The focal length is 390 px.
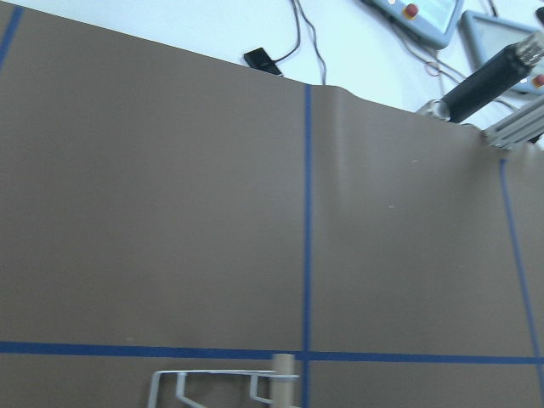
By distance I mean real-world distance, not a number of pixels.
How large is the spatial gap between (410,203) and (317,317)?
0.780 feet

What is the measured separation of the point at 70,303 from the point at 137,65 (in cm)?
30.9

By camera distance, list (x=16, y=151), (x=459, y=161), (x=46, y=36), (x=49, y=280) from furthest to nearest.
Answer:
(x=459, y=161)
(x=46, y=36)
(x=16, y=151)
(x=49, y=280)

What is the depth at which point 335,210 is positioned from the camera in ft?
1.790

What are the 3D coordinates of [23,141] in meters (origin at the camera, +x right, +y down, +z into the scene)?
(-0.276, -0.071, 0.437)

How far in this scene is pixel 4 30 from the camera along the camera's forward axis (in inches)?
18.67

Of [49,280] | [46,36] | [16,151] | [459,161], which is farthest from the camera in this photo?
[459,161]

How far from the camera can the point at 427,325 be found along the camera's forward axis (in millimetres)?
532

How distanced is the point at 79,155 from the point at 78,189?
0.042 meters

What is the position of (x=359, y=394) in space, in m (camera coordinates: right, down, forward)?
(0.103, 0.224, 0.466)

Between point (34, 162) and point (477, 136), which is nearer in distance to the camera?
point (34, 162)

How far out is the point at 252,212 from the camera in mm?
502

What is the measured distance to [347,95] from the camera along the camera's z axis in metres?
0.629

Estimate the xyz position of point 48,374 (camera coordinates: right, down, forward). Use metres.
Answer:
(-0.211, 0.159, 0.369)

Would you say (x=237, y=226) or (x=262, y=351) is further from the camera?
(x=237, y=226)

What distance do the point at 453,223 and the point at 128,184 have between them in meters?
0.477

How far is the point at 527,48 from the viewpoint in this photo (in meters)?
0.711

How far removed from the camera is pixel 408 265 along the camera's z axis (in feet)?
1.821

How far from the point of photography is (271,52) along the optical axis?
29.04 inches

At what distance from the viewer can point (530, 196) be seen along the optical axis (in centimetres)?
69.6

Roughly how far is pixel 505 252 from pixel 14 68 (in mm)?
734

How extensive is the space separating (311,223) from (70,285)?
0.292 meters
